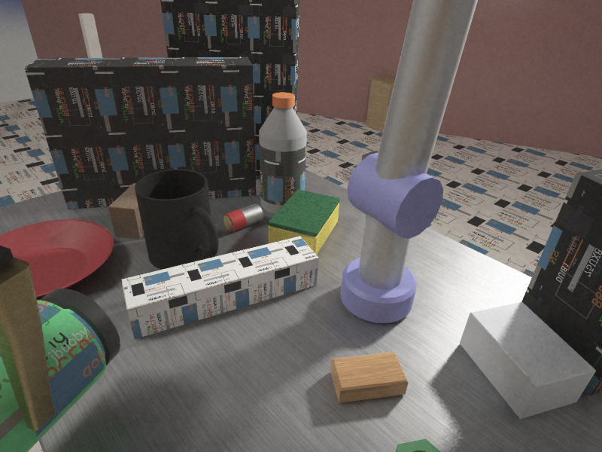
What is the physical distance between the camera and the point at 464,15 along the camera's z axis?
30.2 centimetres

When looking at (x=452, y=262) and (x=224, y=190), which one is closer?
(x=452, y=262)

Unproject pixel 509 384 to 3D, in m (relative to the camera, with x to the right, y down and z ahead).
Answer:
(0.177, 0.134, 0.350)

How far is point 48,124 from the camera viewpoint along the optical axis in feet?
1.766

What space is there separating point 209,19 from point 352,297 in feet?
1.475

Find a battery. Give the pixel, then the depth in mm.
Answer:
(243, 217), 563 mm

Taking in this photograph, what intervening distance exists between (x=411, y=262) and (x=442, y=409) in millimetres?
206

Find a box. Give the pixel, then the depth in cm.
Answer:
(145, 123), 56.4 cm

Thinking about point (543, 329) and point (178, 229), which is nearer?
point (543, 329)

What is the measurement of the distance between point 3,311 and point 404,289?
0.341 metres

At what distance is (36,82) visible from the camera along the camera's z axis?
20.08 inches

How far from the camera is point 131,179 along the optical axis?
601 millimetres

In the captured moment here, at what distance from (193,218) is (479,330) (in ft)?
1.035

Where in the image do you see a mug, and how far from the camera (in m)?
(176, 218), 0.455 m

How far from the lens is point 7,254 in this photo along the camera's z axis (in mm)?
186

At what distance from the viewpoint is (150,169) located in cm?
59.9

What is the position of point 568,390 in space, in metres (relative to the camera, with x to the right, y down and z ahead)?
(0.221, 0.136, 0.341)

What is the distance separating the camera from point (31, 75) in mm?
505

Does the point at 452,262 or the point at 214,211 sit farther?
the point at 214,211

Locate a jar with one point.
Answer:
(68, 361)

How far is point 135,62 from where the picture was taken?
541mm
